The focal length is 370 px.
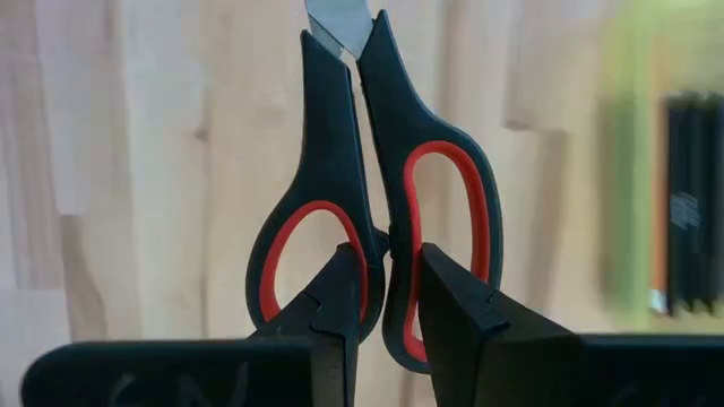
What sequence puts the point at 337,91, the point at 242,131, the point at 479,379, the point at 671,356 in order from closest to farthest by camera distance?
the point at 671,356 → the point at 479,379 → the point at 337,91 → the point at 242,131

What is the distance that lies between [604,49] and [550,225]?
4.33 inches

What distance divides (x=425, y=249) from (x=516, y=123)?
15.5 centimetres

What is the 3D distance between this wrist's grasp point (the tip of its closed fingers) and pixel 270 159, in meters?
0.13

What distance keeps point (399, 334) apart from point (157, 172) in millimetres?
179

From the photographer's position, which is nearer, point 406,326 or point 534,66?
point 406,326

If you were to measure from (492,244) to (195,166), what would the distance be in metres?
0.18

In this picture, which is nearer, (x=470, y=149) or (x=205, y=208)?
(x=470, y=149)

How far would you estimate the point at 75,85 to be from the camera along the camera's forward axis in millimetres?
203

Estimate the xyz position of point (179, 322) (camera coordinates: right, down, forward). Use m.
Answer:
(-0.113, 0.076, 0.229)

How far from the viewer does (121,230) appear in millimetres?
218

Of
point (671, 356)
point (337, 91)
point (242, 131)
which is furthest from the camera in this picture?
point (242, 131)

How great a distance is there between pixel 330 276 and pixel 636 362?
57 mm

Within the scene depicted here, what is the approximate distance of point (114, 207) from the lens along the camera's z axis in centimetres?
21.5

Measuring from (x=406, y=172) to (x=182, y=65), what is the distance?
0.17m

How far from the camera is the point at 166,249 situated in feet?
0.73

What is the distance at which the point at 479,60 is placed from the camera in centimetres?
21.4

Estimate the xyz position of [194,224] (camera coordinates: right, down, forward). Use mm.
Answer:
(-99, 14, 220)

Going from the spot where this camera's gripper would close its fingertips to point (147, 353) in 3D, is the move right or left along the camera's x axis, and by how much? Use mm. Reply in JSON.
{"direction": "left", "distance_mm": 30}

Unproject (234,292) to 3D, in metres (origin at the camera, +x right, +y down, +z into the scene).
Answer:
(-0.078, 0.057, 0.228)

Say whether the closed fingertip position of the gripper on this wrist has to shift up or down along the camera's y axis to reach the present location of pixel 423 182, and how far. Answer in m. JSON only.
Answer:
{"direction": "up", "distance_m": 0.030}

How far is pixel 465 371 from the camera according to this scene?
68 mm

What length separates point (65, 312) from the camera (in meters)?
0.22

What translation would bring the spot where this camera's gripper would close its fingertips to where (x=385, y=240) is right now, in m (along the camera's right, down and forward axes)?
(-0.004, -0.008, -0.009)

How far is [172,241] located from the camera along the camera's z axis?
0.22 meters

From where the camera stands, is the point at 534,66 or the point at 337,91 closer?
the point at 337,91

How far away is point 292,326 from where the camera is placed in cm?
6.1
